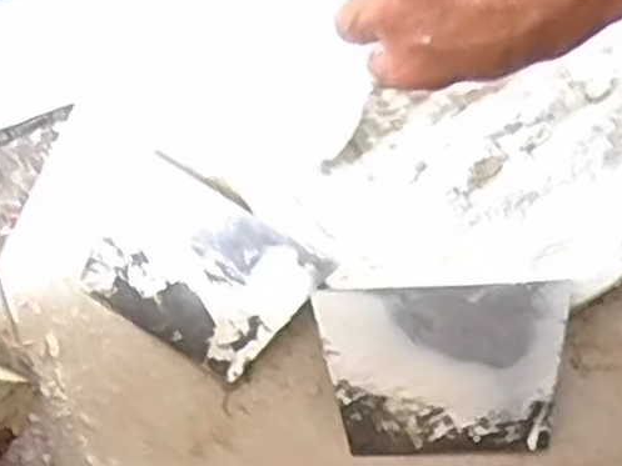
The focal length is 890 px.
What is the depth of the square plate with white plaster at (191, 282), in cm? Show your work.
Endpoints: (105, 202), (292, 318)
Actual size ≈ 13.4 cm
Apparent size = √((292 - 105)² + (318 - 202)²) = 220 px
Depth = focal length · actual size / apparent size = 890 · 13.4 / 220 = 54.2 cm
